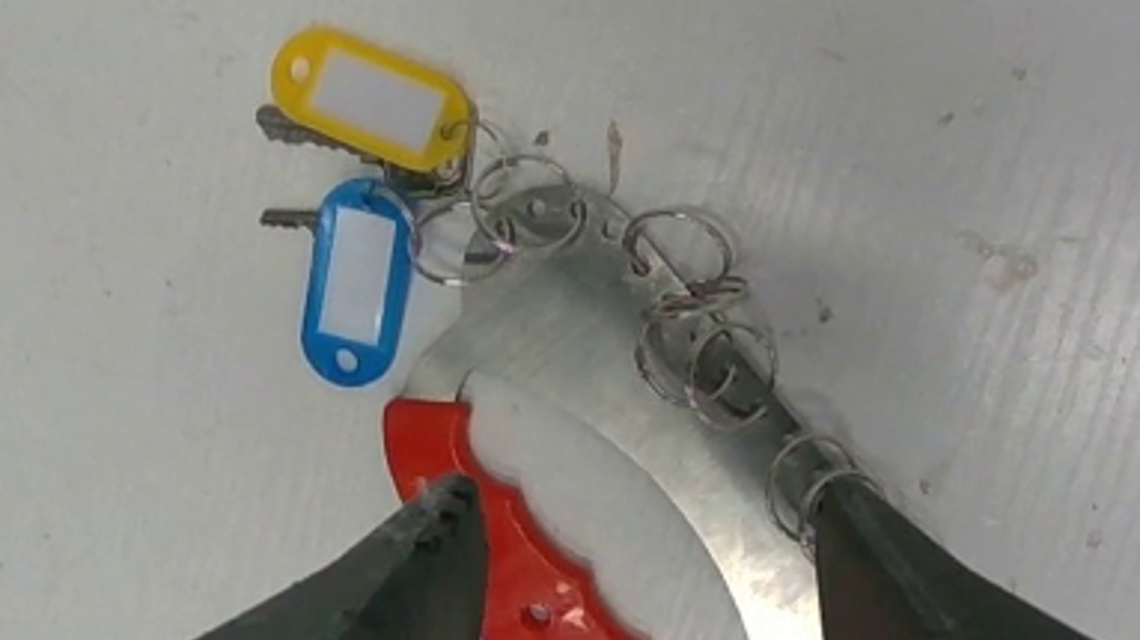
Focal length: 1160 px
To group a napkin with the blue tag at (352, 281), which side of the photo, left or right, should it be placed on? left
Scanning this image right to left, as in Arabic, would you reach the yellow tag at (376, 96) after or before the centre? after
If the robot shifts sideways to the camera's left, does it go away from or toward the yellow tag at (376, 96)? toward
If the two vertical halves of the frame changed places, would the blue tag at (352, 281) be found to the left of the centre line? no
